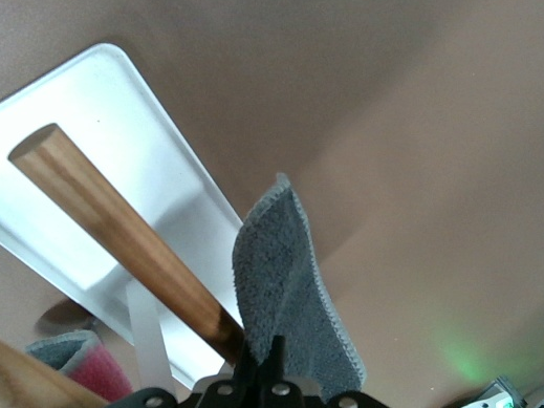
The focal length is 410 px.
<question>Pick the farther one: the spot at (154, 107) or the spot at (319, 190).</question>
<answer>the spot at (319, 190)</answer>
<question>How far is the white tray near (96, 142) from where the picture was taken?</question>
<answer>20.5 centimeters</answer>
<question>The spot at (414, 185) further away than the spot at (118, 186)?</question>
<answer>yes</answer>
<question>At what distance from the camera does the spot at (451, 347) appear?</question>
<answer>43.0 centimeters</answer>
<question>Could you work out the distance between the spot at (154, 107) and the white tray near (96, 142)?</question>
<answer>3.3 centimeters</answer>
